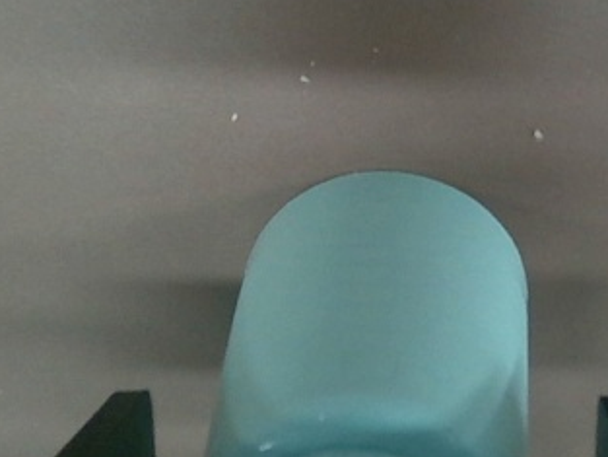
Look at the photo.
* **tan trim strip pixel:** tan trim strip not visible
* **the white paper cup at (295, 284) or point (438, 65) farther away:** no white paper cup in view
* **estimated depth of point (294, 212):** 19.1 centimetres
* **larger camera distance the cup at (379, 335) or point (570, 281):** point (570, 281)
